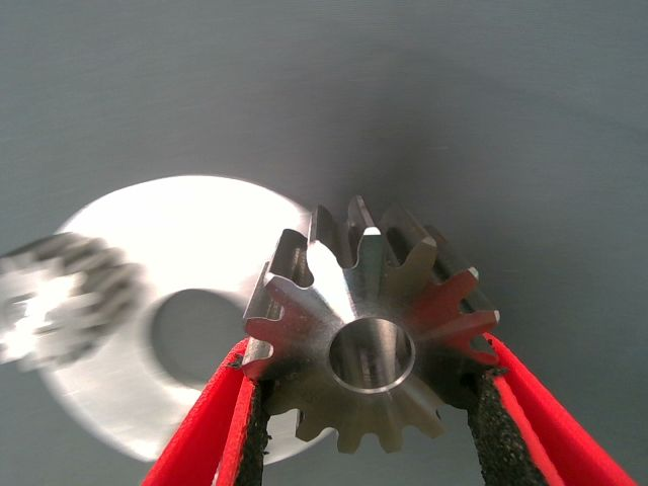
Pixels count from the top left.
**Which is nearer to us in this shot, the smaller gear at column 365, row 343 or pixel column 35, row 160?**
smaller gear at column 365, row 343

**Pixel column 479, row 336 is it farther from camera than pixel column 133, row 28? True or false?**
False.

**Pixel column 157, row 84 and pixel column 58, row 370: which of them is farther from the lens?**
pixel column 58, row 370

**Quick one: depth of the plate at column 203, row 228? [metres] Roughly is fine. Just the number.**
0.15

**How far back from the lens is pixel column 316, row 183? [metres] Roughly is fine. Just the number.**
0.15

